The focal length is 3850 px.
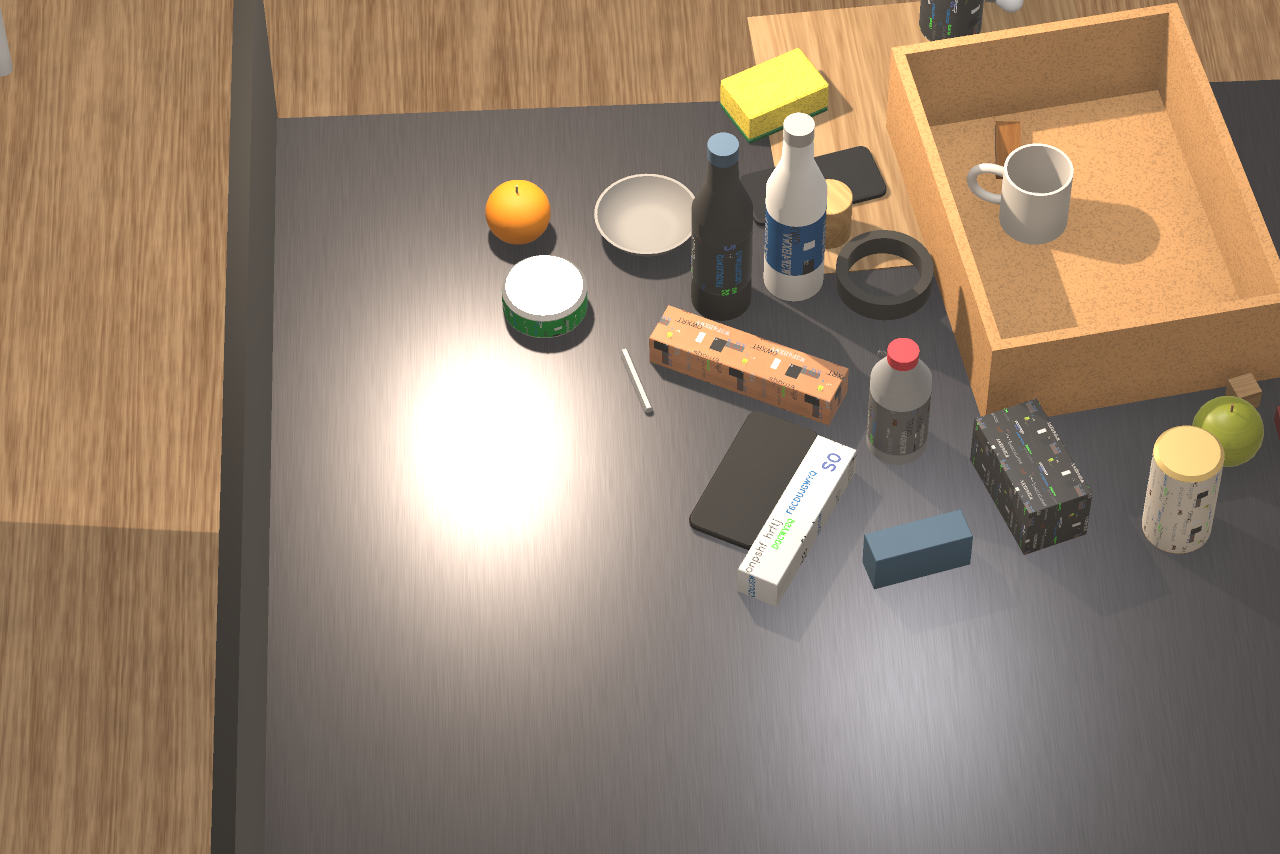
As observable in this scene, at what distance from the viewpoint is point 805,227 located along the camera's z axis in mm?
3759

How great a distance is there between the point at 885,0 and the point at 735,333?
1.47m

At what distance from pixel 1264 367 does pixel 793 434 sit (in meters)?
0.47

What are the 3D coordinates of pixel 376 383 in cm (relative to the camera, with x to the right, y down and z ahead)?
(-25.9, -4.3, 379.2)

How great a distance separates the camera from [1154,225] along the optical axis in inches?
153.56

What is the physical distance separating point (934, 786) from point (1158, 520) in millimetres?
348

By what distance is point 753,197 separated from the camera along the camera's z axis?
3921mm

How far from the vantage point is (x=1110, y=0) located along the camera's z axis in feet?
16.89

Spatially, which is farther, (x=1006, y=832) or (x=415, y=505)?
(x=415, y=505)

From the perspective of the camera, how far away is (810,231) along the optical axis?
12.359 feet

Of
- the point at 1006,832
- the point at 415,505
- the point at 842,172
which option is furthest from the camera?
the point at 842,172

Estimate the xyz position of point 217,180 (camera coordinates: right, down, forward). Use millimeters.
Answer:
(-545, -318, 4967)

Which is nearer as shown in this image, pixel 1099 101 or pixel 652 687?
pixel 652 687

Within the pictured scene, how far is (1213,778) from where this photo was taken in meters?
3.51

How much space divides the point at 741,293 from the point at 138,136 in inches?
56.67

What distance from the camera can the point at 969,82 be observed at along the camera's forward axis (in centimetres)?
394.2

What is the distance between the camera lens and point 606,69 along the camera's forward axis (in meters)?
5.08
